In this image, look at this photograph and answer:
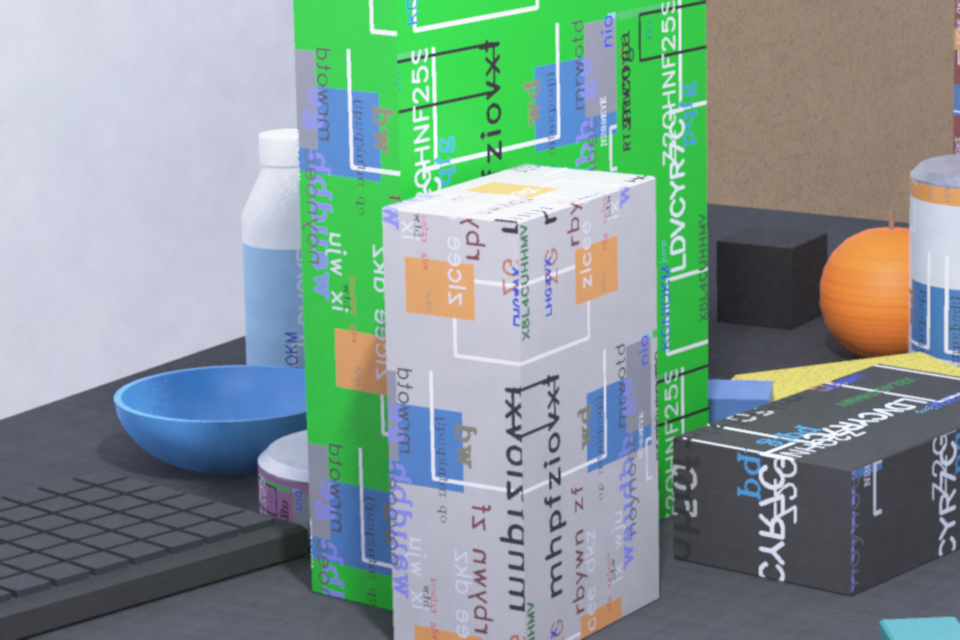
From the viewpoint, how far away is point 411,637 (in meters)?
1.26

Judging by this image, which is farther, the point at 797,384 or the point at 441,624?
the point at 797,384

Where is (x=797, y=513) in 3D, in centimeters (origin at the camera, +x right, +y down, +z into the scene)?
(12.4, 7.6, 131.9)

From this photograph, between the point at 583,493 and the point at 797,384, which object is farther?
the point at 797,384

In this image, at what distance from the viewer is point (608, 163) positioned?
4.449 ft

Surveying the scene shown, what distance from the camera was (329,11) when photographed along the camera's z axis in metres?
1.27

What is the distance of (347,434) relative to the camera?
1301 mm

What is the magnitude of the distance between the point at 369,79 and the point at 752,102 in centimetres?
214.1

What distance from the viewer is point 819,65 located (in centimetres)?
349.0

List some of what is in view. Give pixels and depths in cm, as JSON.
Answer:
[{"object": "box", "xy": [522, 405], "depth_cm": 121.2}]

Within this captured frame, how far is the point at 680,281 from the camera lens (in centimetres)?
140.4

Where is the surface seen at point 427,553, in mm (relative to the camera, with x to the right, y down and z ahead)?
(-19, 86, 1248)

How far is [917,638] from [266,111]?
2.698ft

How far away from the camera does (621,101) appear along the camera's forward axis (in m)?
1.36

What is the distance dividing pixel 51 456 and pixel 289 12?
19.06 inches

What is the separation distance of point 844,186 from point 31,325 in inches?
74.67

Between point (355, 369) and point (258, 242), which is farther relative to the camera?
point (258, 242)

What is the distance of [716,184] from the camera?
3.33 m
